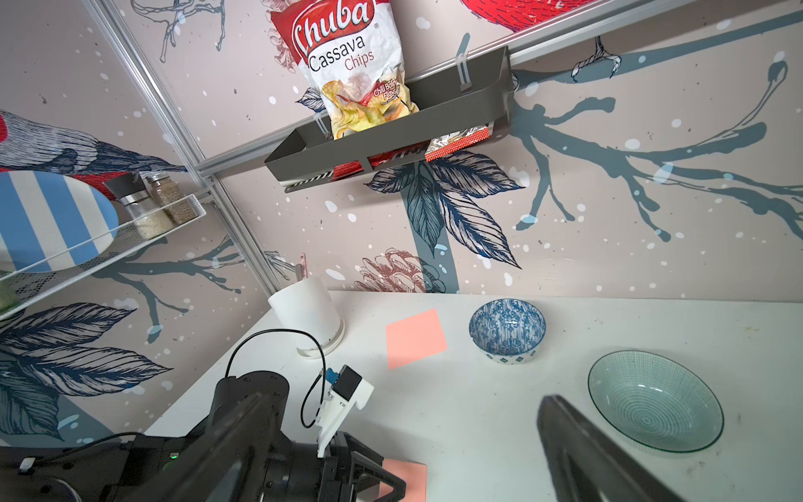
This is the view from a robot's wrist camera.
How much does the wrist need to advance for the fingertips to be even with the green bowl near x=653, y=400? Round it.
7 inches
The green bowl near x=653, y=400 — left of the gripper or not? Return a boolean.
false
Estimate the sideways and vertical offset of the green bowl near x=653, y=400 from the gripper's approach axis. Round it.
12 inches right, 9 inches down
